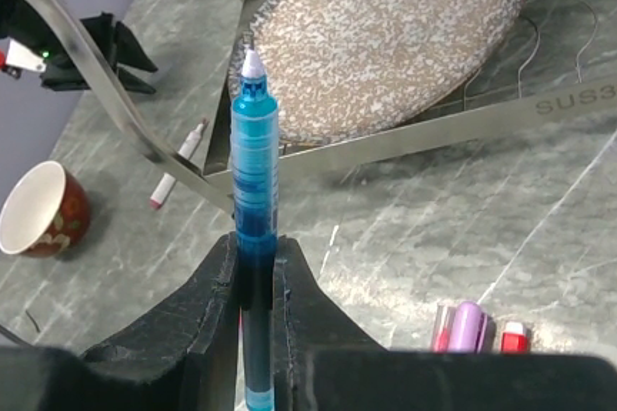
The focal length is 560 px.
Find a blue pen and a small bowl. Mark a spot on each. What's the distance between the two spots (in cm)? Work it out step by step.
Blue pen: at (256, 114), depth ≈ 10.9 cm
Small bowl: at (43, 220), depth ≈ 65.2 cm
Offset in the image plane ≈ 27.5 cm
Depth offset = 65.2 - 10.9 = 54.3 cm
Straight-line distance = sqrt(offset in the image plane^2 + depth offset^2) = sqrt(27.5^2 + 54.3^2) = 60.9 cm
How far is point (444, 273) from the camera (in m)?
0.400
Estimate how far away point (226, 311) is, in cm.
9.3
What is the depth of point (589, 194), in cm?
36.8
